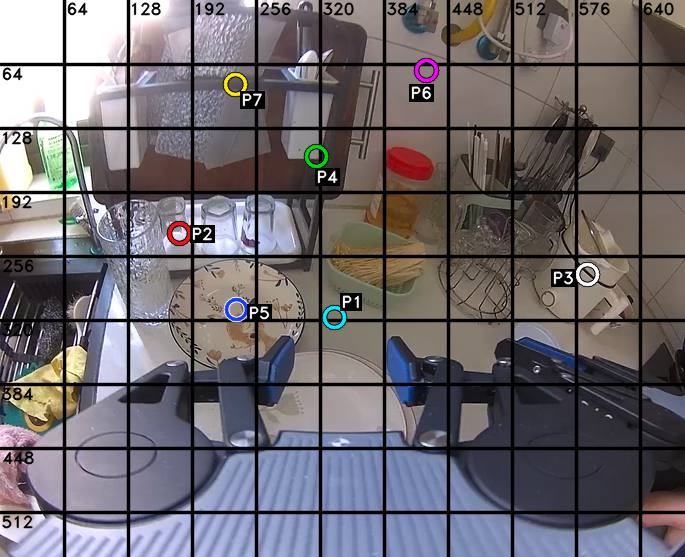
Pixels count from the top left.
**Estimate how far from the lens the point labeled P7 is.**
283 millimeters

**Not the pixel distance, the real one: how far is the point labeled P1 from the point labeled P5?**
143 millimeters

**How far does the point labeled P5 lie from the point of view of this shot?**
432 millimeters

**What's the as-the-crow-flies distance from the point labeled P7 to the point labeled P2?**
277 millimeters

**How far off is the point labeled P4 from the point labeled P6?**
286 millimeters

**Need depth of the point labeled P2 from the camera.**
471 millimeters

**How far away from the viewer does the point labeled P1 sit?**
469 millimeters

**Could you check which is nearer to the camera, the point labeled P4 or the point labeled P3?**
The point labeled P4

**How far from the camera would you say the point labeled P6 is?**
473 millimeters

